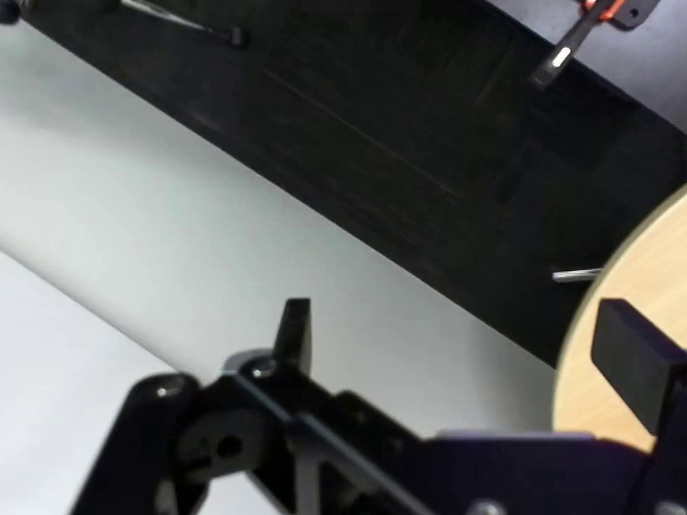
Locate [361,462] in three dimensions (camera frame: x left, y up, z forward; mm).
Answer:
(-3, -32, 81)

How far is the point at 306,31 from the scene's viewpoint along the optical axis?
1293mm

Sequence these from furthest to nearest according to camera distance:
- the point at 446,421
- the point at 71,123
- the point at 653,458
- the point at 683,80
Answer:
the point at 71,123
the point at 446,421
the point at 683,80
the point at 653,458

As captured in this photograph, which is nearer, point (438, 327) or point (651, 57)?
point (651, 57)

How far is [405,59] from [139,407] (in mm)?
1268

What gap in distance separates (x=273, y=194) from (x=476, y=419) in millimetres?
770

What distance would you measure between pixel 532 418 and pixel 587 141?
636mm

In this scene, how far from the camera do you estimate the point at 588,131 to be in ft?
3.915

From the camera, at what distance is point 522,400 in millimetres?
1088

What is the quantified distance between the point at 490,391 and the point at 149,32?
48.71 inches

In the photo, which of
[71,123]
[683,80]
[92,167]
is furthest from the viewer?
[71,123]

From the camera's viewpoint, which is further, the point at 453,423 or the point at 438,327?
the point at 438,327

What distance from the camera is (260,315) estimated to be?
34.62 inches

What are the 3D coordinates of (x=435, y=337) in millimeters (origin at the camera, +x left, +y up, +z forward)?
(-201, -176, 1139)

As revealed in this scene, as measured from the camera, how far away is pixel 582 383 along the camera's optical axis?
0.625 m

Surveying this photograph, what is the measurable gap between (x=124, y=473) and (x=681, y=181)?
1.367m

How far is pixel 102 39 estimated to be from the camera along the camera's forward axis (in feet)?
4.738

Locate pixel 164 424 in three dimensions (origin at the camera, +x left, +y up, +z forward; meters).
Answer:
(0.033, -0.031, 0.097)

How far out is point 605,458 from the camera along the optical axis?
0.294 feet

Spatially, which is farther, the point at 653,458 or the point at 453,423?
the point at 453,423

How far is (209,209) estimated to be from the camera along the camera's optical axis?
1.116 m

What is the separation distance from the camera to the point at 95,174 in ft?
3.267

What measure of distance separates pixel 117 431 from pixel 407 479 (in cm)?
5.4
